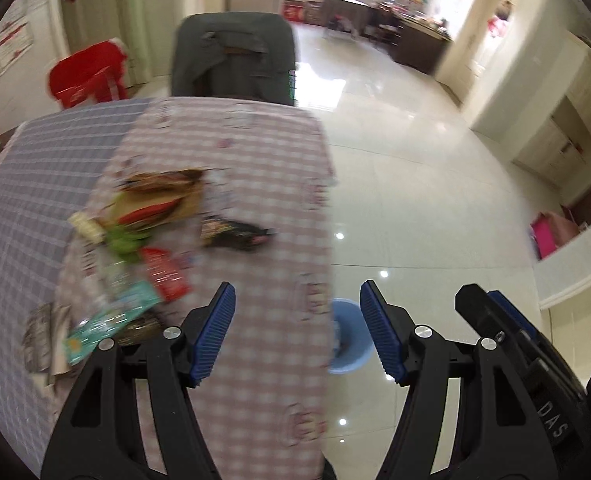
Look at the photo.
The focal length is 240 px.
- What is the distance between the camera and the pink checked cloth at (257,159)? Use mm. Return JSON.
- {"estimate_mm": 342}
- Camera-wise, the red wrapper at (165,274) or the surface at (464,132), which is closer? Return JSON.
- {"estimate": "red wrapper at (165,274)"}
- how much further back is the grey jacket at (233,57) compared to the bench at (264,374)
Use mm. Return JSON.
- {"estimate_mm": 532}
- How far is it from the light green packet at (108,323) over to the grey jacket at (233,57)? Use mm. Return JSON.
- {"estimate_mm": 1009}
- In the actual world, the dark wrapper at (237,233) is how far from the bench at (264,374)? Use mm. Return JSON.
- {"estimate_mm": 157}
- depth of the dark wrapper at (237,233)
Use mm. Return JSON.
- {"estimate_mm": 266}
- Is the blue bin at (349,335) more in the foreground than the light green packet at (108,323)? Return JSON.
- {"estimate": false}
